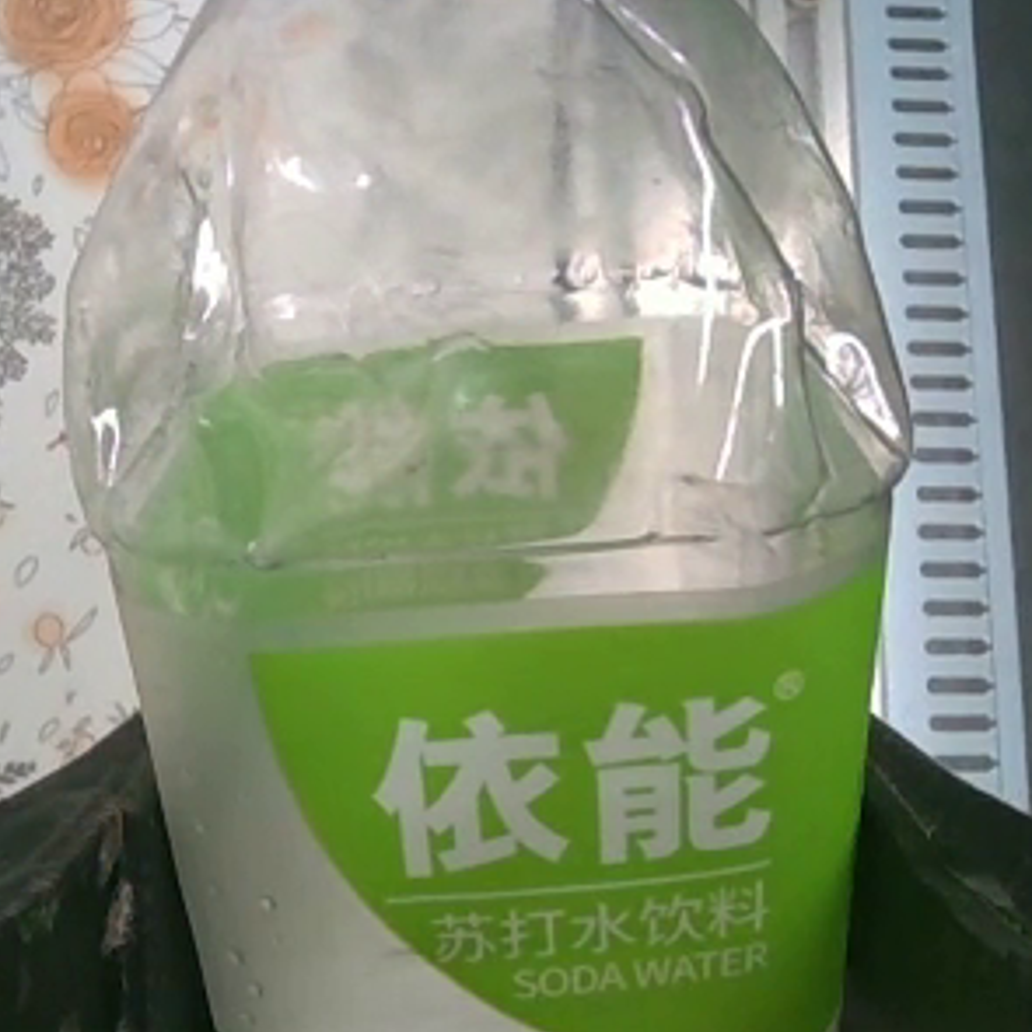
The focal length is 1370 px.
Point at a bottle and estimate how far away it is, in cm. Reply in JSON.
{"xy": [491, 407], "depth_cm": 8.2}
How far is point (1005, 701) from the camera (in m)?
0.387
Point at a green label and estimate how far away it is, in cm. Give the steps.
Position in the image: (599, 820)
Opposite edges: (352, 883), (855, 814)
Size in the image = √((855 − 352)² + (883 − 814)²) = 508 px
Real size ≈ 3.6 cm
Depth = focal length × real size ÷ size in the image = 1370 × 3.6 ÷ 508 = 9.7 cm
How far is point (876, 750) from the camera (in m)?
0.111
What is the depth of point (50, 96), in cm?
40.5
